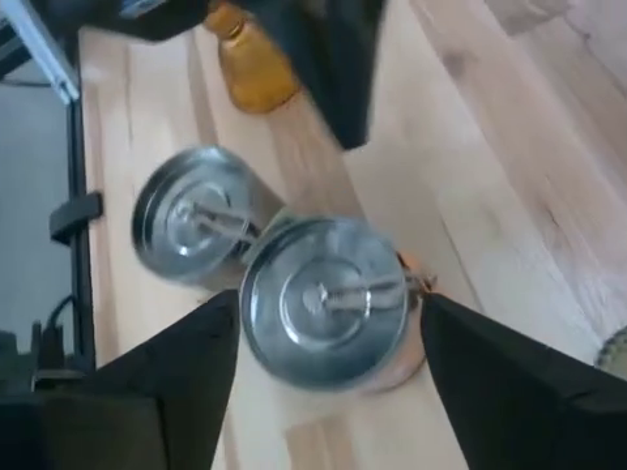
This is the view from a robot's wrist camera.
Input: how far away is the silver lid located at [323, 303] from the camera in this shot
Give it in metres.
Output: 0.174 m
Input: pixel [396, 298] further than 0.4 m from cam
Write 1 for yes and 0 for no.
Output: 0
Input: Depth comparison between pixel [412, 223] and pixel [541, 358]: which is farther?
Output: Pixel [412, 223]
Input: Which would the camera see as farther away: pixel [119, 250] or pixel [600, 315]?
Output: Pixel [119, 250]
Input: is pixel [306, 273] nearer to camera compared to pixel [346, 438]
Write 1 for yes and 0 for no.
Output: 1
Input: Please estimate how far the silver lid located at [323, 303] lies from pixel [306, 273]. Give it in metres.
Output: 0.015 m
